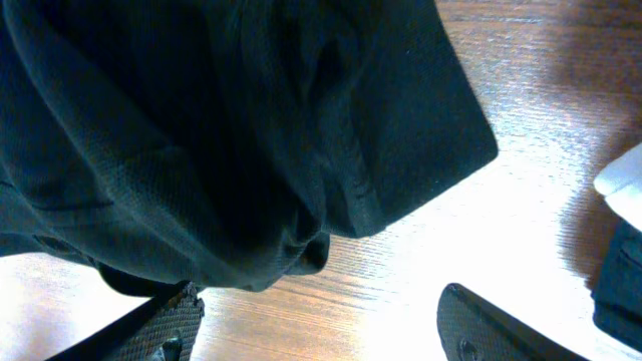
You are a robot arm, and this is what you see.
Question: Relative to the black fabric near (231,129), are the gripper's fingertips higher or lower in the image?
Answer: lower

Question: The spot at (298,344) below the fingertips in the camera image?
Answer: yes

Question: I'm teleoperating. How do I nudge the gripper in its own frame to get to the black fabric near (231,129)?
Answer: 36 millimetres left, 34 millimetres up, 58 millimetres forward

